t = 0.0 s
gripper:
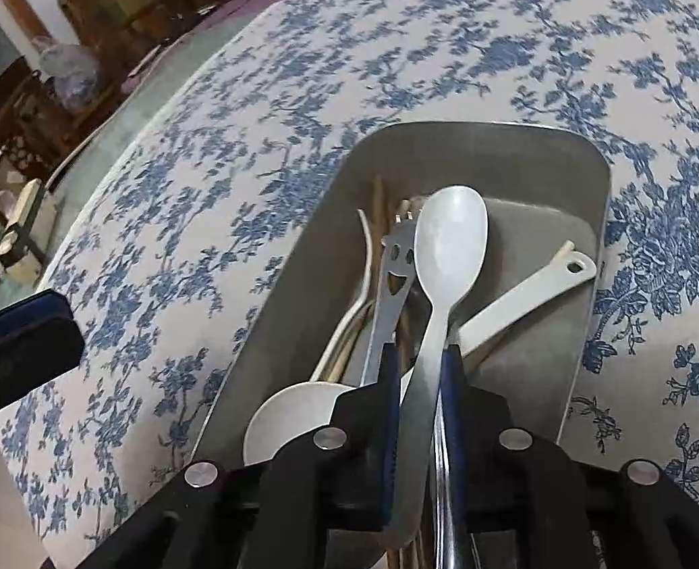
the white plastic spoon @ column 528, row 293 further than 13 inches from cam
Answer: no
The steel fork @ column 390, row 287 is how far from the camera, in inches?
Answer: Somewhere near 7.3 inches.
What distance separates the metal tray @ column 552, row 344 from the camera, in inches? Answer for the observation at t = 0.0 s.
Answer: It's about 6.4 inches away.
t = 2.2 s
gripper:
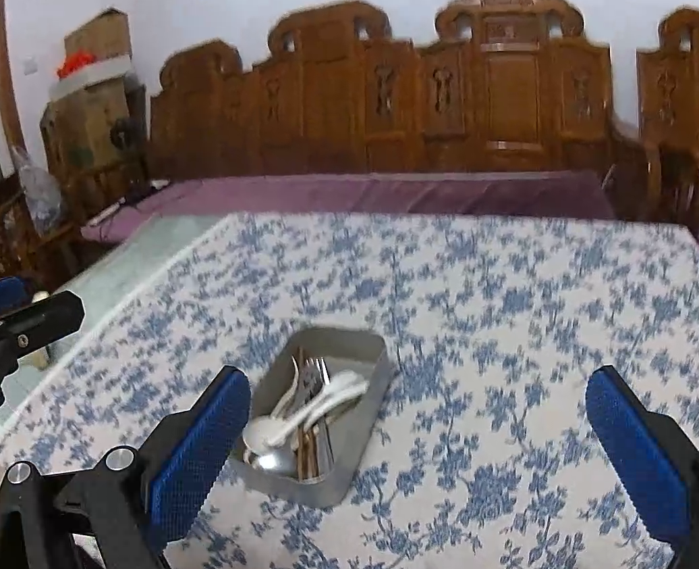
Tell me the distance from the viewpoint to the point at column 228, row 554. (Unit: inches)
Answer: Maybe 12.7 inches.
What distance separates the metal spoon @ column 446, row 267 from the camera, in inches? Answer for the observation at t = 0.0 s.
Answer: The metal spoon @ column 446, row 267 sits about 6.5 inches away.
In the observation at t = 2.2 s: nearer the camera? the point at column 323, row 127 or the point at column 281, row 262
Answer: The point at column 281, row 262 is closer.
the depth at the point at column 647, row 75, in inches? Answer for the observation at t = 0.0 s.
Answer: Roughly 8.3 inches.
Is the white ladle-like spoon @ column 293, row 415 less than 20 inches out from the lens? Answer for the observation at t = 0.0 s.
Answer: yes
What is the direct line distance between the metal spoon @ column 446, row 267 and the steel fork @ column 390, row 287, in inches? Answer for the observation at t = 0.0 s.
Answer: It comes to 1.2 inches.
